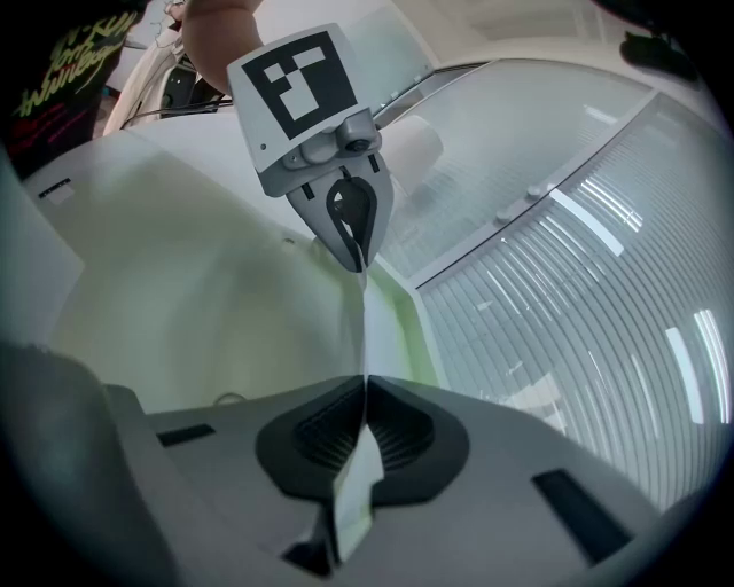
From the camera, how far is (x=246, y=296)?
147 millimetres

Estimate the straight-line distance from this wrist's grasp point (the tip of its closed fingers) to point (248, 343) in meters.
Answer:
0.102

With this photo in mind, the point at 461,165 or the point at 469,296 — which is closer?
the point at 469,296

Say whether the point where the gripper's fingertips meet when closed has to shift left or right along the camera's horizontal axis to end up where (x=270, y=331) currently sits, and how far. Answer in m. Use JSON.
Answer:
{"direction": "left", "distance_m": 0.084}

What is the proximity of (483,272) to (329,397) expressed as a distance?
363 millimetres

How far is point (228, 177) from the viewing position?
0.579 ft

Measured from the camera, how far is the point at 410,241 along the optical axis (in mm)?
457

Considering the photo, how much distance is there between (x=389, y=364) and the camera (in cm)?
24.0

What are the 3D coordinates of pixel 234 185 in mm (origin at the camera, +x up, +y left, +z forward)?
(149, 180, 179)

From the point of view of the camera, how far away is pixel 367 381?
0.328 feet

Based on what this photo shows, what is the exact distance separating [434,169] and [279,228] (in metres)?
0.538

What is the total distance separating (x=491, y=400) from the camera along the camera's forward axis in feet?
0.752

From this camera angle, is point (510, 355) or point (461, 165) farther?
point (461, 165)

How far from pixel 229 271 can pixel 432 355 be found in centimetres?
28.0

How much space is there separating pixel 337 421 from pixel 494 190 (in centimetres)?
50.8

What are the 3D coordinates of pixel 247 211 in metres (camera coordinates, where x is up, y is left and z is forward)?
(0.102, 0.148, 0.178)

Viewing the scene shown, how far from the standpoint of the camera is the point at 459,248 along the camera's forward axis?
0.334 metres

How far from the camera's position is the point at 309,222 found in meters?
0.129

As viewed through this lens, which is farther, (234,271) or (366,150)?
(234,271)

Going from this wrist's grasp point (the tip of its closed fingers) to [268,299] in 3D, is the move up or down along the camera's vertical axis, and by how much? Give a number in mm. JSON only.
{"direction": "up", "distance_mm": 47}

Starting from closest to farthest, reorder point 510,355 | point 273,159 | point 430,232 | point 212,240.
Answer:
point 273,159 < point 212,240 < point 510,355 < point 430,232

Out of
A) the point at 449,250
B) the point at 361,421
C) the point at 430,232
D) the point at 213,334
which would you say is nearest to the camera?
the point at 361,421

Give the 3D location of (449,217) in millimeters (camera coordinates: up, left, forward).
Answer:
(193, -209, 393)

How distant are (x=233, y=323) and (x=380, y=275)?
0.701 feet

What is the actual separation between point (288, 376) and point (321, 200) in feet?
0.508

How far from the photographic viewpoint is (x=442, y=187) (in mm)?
432

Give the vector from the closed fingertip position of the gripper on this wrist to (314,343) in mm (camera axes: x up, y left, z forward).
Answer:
(1, 47, 67)
